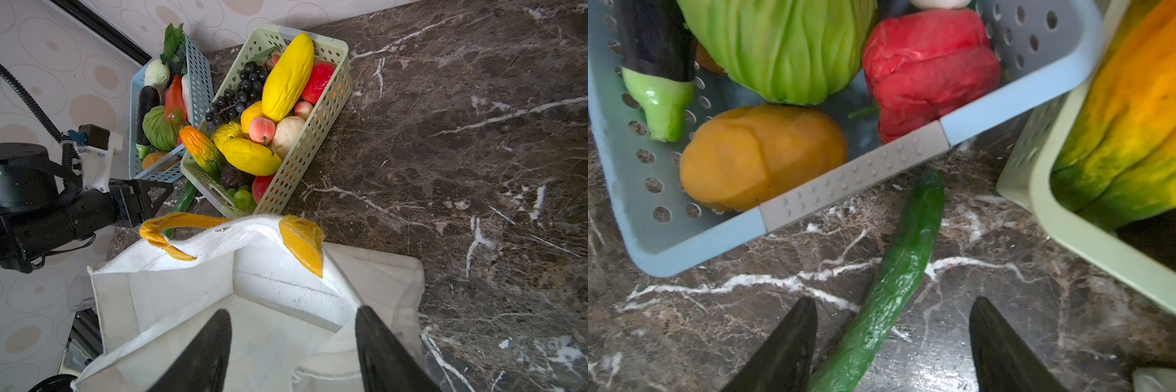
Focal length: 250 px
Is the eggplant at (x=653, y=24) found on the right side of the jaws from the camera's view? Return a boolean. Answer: false
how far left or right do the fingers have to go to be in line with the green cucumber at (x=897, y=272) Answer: right by 0.2 inches
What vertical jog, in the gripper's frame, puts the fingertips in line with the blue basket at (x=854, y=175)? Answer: up by 1.7 inches
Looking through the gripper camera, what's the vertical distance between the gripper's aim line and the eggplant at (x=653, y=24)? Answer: up by 3.7 inches
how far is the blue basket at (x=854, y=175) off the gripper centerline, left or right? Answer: left by 0.5 inches
